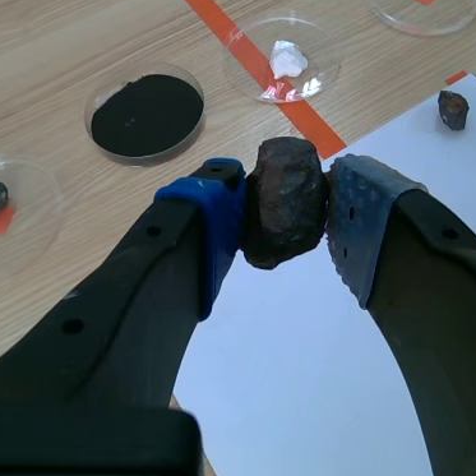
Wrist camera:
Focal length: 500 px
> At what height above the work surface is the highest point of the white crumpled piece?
0.017 m
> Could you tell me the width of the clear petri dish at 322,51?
0.092 m
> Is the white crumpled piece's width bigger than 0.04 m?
no
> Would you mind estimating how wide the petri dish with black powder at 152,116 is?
0.087 m
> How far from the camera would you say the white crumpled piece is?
0.376 m
